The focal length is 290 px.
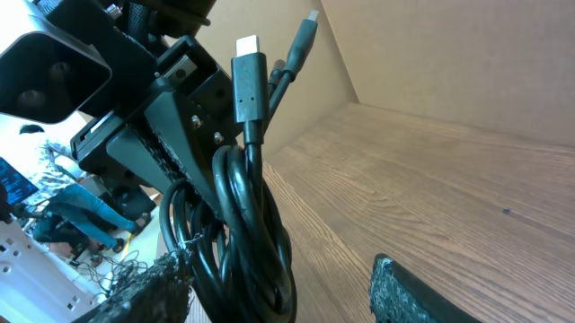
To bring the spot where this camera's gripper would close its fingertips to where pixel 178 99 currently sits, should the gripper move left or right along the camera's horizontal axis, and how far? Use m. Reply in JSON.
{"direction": "left", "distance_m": 0.055}

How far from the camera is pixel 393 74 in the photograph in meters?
0.770

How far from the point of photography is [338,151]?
2.704ft

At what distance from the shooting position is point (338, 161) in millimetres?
784

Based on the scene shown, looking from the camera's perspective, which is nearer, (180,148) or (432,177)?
(180,148)

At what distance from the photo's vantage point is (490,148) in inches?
21.70

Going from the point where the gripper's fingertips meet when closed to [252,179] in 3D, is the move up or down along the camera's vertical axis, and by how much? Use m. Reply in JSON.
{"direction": "up", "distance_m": 0.029}

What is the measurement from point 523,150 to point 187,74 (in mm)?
587

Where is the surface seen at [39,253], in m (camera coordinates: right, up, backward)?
(-0.303, -0.116, -0.357)

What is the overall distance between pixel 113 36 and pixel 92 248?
12.385 ft

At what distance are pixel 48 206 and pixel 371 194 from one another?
3.337m

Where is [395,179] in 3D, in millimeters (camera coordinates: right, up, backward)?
(232, -41, -610)

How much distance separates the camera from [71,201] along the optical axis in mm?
2854

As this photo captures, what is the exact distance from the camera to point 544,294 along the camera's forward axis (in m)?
0.331

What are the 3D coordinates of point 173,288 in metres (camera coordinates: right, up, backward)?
(-0.029, -0.034, -0.076)

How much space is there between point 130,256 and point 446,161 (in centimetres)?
315.0

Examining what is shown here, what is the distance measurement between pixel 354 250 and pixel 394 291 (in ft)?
1.525

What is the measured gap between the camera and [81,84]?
0.133 meters

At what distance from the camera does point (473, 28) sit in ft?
1.653

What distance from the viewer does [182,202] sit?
0.131m

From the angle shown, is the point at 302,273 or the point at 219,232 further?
the point at 302,273

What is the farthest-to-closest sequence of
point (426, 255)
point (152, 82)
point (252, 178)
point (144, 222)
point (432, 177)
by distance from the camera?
point (144, 222) → point (432, 177) → point (426, 255) → point (152, 82) → point (252, 178)

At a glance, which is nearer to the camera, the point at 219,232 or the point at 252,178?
the point at 252,178

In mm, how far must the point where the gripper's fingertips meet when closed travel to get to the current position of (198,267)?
29

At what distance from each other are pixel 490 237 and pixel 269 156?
72.2 centimetres

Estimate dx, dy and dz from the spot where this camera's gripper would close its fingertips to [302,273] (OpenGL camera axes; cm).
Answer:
(3.1, -17.1, -43.4)

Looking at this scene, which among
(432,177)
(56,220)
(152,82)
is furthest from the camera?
(56,220)
